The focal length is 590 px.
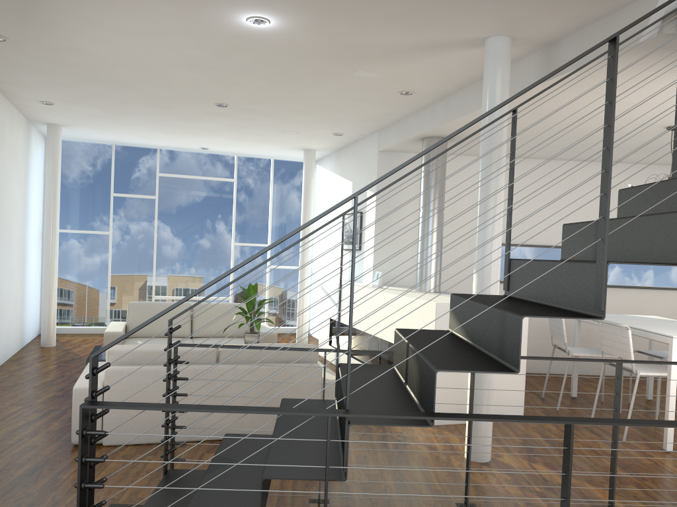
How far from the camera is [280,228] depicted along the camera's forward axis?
26.8 ft

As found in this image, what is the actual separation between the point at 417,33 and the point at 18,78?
3.19 metres

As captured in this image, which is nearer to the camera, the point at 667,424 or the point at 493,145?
the point at 667,424

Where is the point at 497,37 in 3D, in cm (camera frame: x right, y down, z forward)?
(89, -129, 326)

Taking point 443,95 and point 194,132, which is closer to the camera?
point 443,95

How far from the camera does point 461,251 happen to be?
19.6ft

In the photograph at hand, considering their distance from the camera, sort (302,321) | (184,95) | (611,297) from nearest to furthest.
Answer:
(184,95) < (611,297) < (302,321)

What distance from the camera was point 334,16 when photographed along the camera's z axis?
310cm

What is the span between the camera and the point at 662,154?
5.47m

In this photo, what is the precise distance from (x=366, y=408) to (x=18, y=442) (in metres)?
2.47

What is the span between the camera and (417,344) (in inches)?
85.5

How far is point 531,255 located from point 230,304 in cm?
321

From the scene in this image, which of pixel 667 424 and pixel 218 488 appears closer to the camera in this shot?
pixel 667 424

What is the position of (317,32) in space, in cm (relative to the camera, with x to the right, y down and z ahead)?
(-12, -134, 332)

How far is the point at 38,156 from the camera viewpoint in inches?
267

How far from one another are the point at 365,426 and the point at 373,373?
1623 millimetres

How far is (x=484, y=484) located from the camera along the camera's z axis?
2740mm

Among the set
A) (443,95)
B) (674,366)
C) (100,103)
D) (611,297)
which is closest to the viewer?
(674,366)

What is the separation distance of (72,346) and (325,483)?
5.59 m

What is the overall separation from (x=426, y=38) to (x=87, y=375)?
104 inches

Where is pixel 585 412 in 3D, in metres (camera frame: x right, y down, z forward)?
(1.92, 1.11, 4.55)

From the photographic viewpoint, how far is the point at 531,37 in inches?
129

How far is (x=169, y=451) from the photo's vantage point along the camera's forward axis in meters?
2.57
